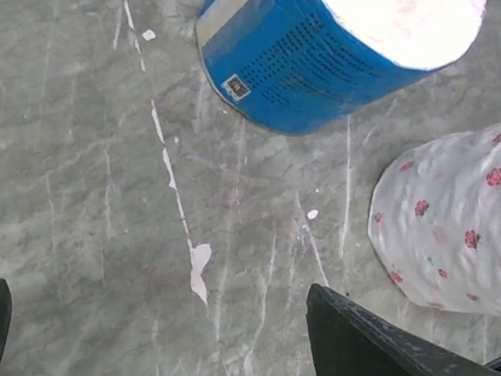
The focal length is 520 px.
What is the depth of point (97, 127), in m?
0.28
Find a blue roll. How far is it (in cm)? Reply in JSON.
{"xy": [337, 17], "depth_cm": 21.2}
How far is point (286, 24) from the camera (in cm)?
23.2
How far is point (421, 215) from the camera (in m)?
0.29
